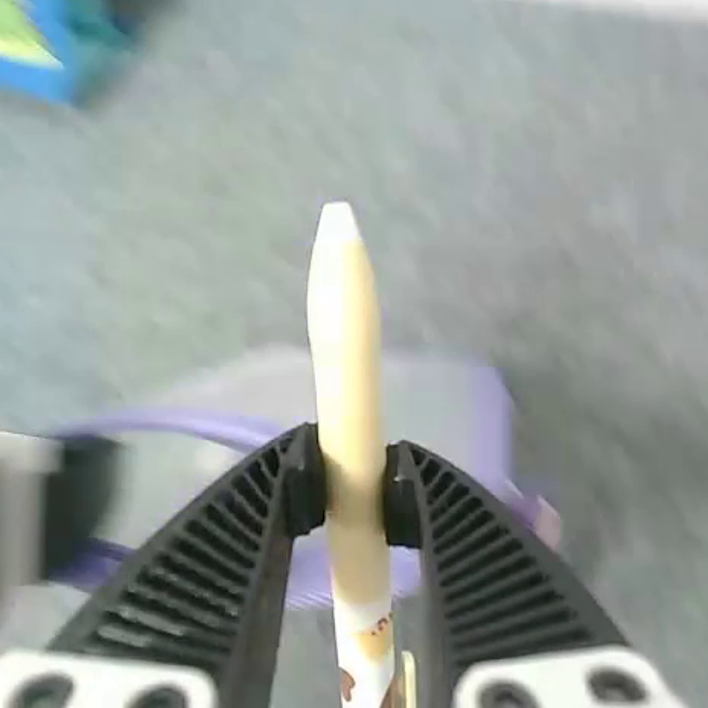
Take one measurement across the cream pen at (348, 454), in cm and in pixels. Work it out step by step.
Actual size ≈ 1.1 cm
Endpoints: (325, 456), (385, 453)
Apparent size = √((385 - 325)² + (456 - 453)²) = 60 px
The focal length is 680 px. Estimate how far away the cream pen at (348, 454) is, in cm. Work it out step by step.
Distance from the camera = focal length × actual size / apparent size = 680 × 1.1 / 60 = 12.5 cm
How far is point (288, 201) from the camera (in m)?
0.45
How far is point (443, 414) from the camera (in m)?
0.36
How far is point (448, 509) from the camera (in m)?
0.11
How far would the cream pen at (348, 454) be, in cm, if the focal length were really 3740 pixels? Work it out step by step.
Distance from the camera = focal length × actual size / apparent size = 3740 × 1.1 / 60 = 68.6 cm
